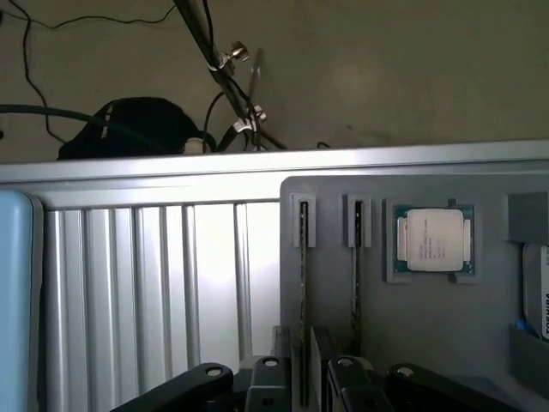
the ram @ (x=303, y=257) observed depth: 0.225m
deeper of pixel (x=474, y=19) and pixel (x=238, y=361): pixel (x=474, y=19)
pixel (x=149, y=204) / the ram @ (x=303, y=257) distance: 0.123m
sensor-to-pixel (x=255, y=240) distance: 0.252m
pixel (x=178, y=318) depth estimate: 0.253m
distance camera to pixel (x=418, y=291): 0.238m
distance from camera to pixel (x=461, y=293): 0.237m
